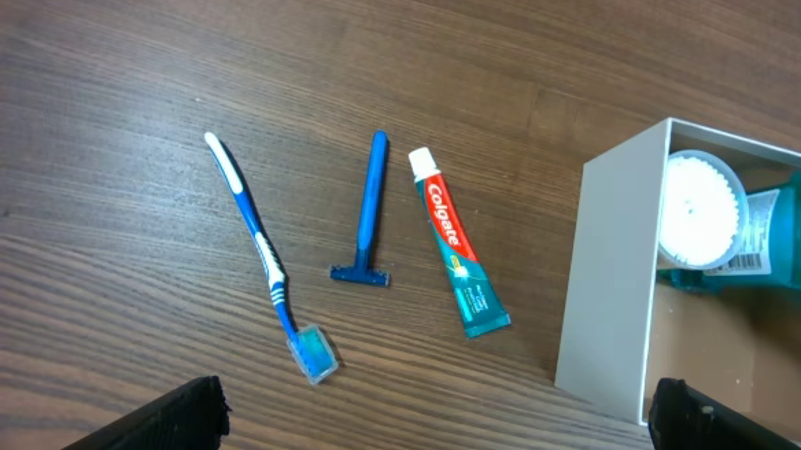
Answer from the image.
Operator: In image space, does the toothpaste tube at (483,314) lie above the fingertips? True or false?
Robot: True.
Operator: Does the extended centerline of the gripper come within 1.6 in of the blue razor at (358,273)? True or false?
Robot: false
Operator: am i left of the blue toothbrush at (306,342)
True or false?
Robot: false
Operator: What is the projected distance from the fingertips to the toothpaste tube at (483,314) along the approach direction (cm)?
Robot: About 20.1 cm along the axis.
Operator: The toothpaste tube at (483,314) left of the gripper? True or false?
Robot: false
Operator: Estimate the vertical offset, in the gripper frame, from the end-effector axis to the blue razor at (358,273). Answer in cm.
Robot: You'd move 8.7 cm down.
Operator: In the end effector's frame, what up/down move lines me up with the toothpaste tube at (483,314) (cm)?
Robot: You'd move 12.0 cm down.
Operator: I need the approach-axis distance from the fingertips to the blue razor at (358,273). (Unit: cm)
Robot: Roughly 20.4 cm ahead of the tips.
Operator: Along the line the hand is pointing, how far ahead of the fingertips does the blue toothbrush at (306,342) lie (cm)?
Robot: Roughly 17.2 cm ahead of the tips.
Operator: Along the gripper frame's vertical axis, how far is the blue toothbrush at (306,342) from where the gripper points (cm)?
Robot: You'd move 12.3 cm down.
